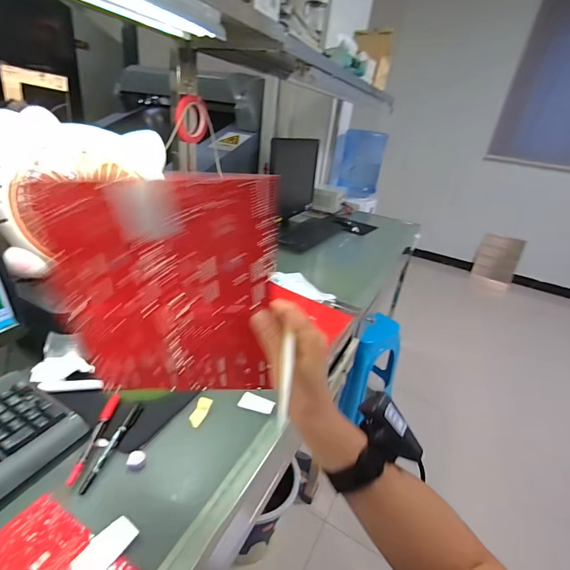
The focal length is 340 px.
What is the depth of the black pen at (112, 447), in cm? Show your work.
Opposite edges: (141, 404), (78, 493)
Physical size across the line of sight ≈ 14.8 cm
Size in pixels = √((141 - 78)² + (493 - 404)²) = 109 px
Depth = focal length · physical size / size in pixels = 340 · 14.8 / 109 = 46.2 cm
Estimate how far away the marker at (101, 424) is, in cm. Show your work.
Opposite edges: (118, 393), (67, 486)
Physical size across the line of sight ≈ 14.7 cm
Size in pixels = √((118 - 67)² + (486 - 393)²) = 106 px
Depth = focal length · physical size / size in pixels = 340 · 14.7 / 106 = 47.2 cm
